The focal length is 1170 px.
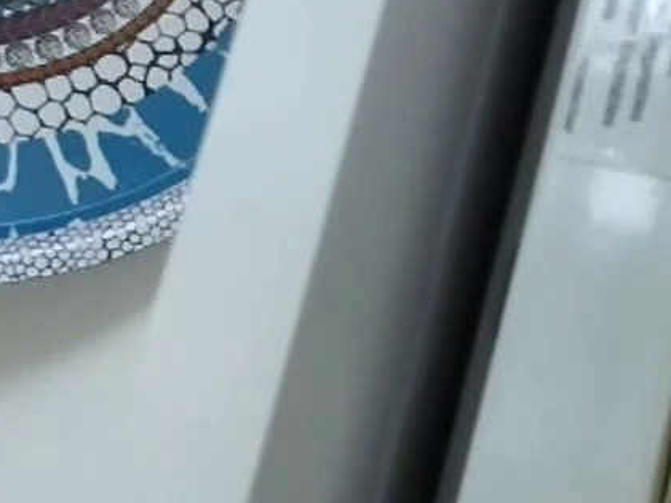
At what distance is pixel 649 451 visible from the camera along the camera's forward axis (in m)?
0.176

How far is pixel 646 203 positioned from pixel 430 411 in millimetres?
60

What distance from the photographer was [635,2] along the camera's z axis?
0.646 ft

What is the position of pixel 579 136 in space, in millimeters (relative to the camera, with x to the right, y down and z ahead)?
(40, -19, 192)

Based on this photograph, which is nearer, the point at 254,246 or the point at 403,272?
the point at 254,246

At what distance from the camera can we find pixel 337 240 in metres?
0.156

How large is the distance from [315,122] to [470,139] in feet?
0.213

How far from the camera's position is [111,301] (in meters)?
0.586

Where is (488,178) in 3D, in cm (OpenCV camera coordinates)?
(3.0, -1.4, 22.8)

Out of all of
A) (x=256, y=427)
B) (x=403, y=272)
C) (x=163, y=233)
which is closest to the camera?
(x=256, y=427)

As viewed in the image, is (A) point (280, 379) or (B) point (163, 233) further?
(B) point (163, 233)

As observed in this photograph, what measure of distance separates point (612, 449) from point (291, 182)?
2.61 inches

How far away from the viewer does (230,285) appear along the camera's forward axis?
0.151 meters

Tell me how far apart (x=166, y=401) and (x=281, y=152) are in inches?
1.37

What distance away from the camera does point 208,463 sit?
14.5cm

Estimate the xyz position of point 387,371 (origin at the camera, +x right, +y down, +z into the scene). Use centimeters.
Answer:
(0.9, 2.0, 19.1)

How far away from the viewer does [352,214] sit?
160 millimetres

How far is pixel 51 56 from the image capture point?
56.2cm

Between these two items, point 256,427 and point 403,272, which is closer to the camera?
point 256,427

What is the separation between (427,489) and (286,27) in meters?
0.103

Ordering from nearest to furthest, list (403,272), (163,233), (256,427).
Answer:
(256,427)
(403,272)
(163,233)

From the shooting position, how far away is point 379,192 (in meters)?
0.171
